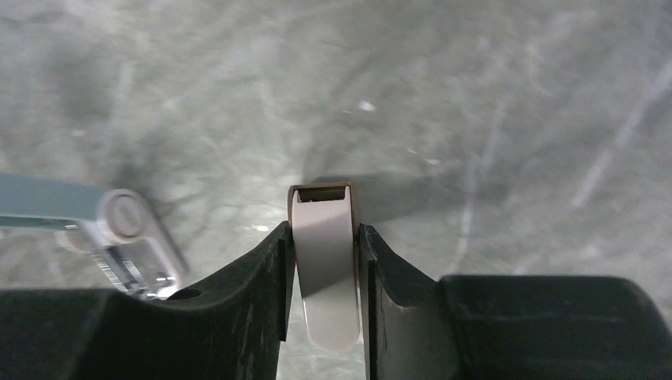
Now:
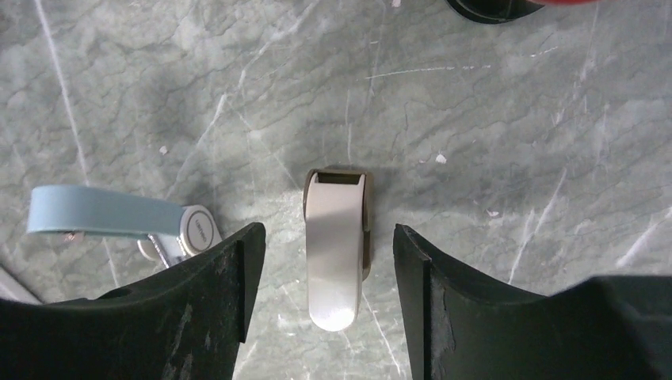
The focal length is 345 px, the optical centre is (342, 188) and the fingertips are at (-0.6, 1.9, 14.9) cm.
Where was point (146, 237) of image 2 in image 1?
[67, 225]
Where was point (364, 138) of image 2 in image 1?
[283, 94]
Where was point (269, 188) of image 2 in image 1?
[196, 161]
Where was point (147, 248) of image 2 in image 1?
[71, 238]
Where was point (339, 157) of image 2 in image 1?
[260, 118]
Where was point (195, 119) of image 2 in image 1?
[102, 94]
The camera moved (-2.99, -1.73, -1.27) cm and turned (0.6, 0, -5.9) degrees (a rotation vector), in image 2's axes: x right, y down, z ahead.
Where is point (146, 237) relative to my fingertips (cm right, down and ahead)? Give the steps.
Same point in image 1: (67, 225)
Lens distortion: small
Corrected for the turn = (67, 225) rotated by (-0.6, 0, 5.9) degrees = (64, 200)
Disparity in x = 64 - 146 = -82 px
Pixels from centre = 64 - 342 = -278 px
Depth = (focal length * move right - pixels from centre * move ahead) / disparity = (345 * (-2.99) - (-278) * (-1.27)) / (-82) = (-1031.55 - 353.06) / (-82) = -1384.61 / (-82) = 16.9 cm
Right of the camera = (x - centre x) * depth / focal length = (146 - 342) * 16.9 / 345 = -9.6 cm
Down from the camera = (y - centre y) * depth / focal length = (237 - 188) * 16.9 / 345 = 2.4 cm
Offset = (right, down, depth) - fingertips = (-9.6, 2.4, 16.9) - (-0.6, 1.9, 14.9) = (-9.0, 0.5, 2.0) cm
Would the fingertips close on that exact spot? no
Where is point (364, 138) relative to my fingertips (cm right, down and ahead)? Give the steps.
Same point in image 1: (283, 94)
Lens distortion: small
Corrected for the turn = (283, 94) rotated by (-0.6, 0, 5.9) degrees = (293, 92)
Disparity in x = 293 - 364 = -71 px
Pixels from centre = 293 - 342 = -49 px
Depth = (focal length * move right - pixels from centre * move ahead) / disparity = (345 * (-2.99) - (-49) * (-1.27)) / (-71) = (-1031.55 - 62.23) / (-71) = -1093.78 / (-71) = 15.4 cm
Right of the camera = (x - centre x) * depth / focal length = (364 - 342) * 15.4 / 345 = 1.0 cm
Down from the camera = (y - centre y) * depth / focal length = (138 - 188) * 15.4 / 345 = -2.2 cm
Offset = (right, down, depth) - fingertips = (1.0, -2.2, 15.4) - (-0.6, 1.9, 14.9) = (1.6, -4.1, 0.5) cm
Would the fingertips close on that exact spot? no
